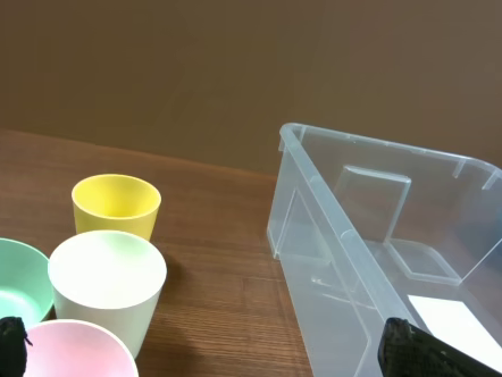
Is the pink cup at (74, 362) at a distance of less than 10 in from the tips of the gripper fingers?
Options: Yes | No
Yes
